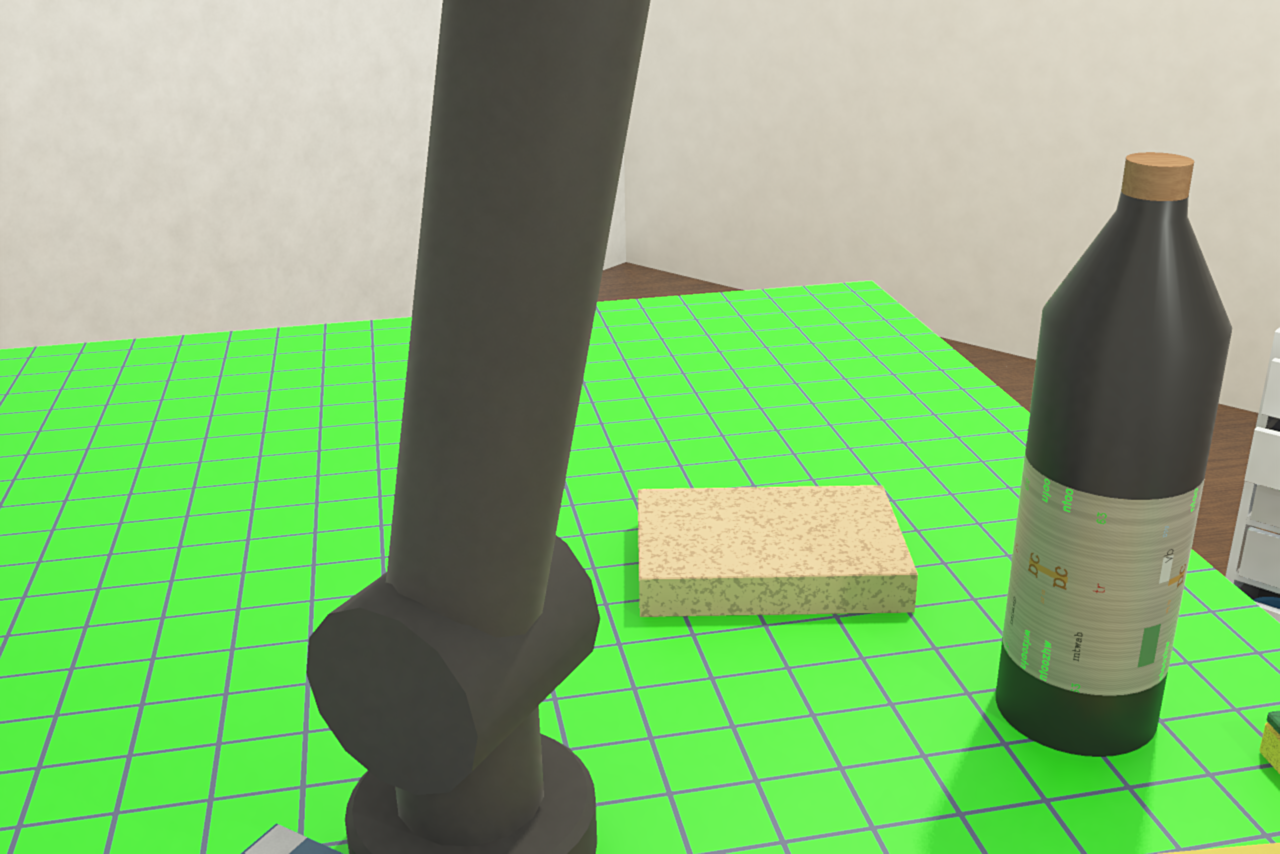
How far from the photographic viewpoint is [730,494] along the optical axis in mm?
911

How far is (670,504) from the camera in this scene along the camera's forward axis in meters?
0.899

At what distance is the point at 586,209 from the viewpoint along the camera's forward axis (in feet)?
1.485

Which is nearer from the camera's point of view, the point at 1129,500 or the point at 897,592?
the point at 1129,500

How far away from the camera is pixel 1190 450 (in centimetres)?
62.3

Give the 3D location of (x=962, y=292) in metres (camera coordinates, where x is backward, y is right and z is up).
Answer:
(-3.466, 0.863, 0.360)

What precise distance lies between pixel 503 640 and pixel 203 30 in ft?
8.780

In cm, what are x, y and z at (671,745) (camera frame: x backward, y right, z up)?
(-70.6, 1.7, -17.4)

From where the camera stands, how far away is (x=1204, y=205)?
299.0 cm

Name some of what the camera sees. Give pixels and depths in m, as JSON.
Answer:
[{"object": "bottle", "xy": [1113, 474], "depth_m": 0.626}]

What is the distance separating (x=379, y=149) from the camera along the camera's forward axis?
131.01 inches

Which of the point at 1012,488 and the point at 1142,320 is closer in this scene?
the point at 1142,320

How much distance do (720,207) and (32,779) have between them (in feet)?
11.048

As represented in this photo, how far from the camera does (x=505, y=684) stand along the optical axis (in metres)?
0.540

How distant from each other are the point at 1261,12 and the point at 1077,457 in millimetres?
2588

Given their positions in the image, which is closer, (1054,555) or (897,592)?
(1054,555)

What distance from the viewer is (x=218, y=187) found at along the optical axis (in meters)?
2.997

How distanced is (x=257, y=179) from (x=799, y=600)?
2.565 meters
